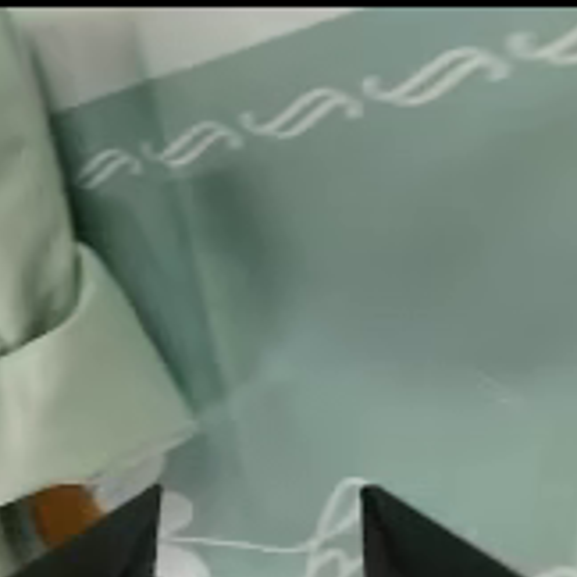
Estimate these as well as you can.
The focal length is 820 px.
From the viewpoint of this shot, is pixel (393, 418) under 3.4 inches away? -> no
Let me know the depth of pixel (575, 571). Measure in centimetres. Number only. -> 19.4
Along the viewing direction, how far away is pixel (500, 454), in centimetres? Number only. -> 19.8
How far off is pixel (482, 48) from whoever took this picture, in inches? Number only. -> 7.3
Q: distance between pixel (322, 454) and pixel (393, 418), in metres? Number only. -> 0.026
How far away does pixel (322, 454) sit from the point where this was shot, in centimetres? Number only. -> 22.5
